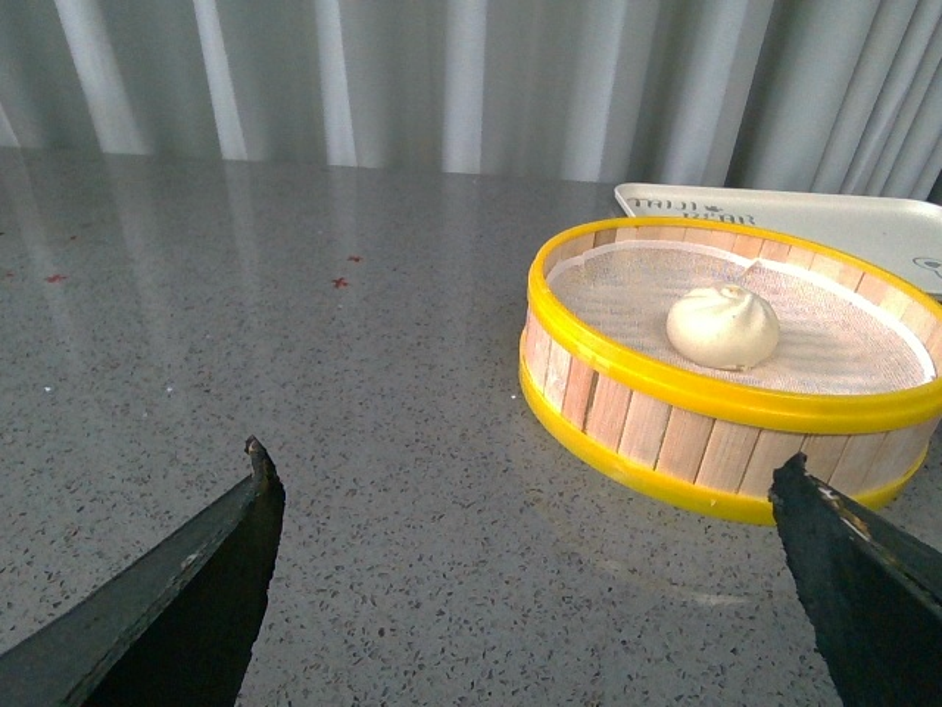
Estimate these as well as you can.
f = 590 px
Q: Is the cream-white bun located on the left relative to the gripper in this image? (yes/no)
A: no
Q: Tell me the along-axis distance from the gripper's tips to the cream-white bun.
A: 0.200 m
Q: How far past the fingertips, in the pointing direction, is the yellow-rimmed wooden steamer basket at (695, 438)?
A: 0.121 m
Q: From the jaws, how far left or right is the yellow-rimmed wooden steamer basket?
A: 0.086 m to the right
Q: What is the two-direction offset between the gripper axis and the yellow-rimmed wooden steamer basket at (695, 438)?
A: 0.086 m to the right; 0.082 m down
